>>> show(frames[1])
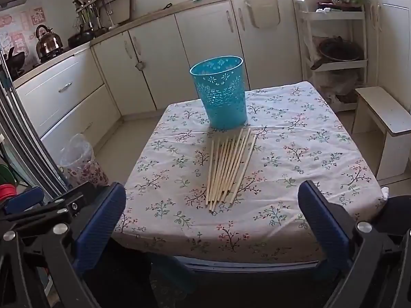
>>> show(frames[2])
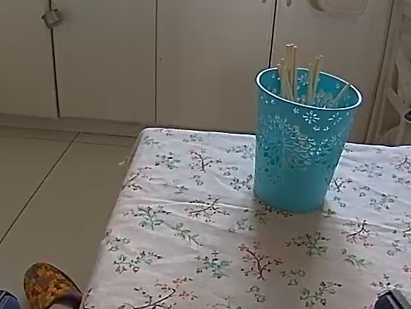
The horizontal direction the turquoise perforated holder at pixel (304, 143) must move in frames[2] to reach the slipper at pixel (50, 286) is left.
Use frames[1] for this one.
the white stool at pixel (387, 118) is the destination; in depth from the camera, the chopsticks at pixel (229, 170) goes farther
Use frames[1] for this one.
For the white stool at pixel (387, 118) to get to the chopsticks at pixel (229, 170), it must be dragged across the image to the left.
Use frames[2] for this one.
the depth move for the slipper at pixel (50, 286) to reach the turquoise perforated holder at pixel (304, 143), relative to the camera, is closer
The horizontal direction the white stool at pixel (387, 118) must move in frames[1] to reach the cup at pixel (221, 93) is left.
